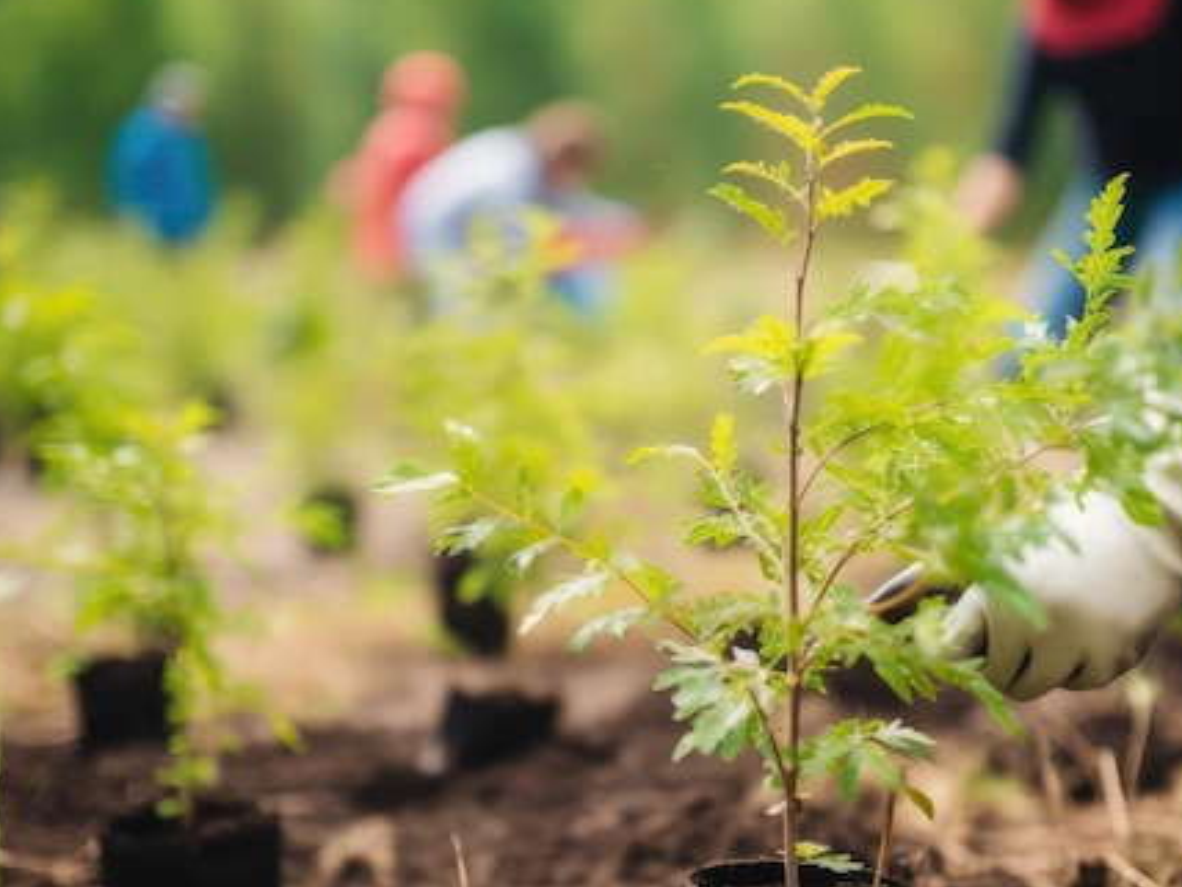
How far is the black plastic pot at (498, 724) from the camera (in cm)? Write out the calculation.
Edges: (436, 729), (554, 729)
Actual span ~ 20.8 cm
Span in the image = 554 - 436 = 118 px
Focal length ~ 1630 px
Distance = focal length * actual span / span in the image = 1630 * 20.8 / 118 = 287.3 cm
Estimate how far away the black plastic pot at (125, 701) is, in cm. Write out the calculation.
Edges: (117, 656), (117, 746)
Actual span ~ 15.4 cm
Span in the image = 746 - 656 = 90 px
Distance = focal length * actual span / span in the image = 1630 * 15.4 / 90 = 278.9 cm
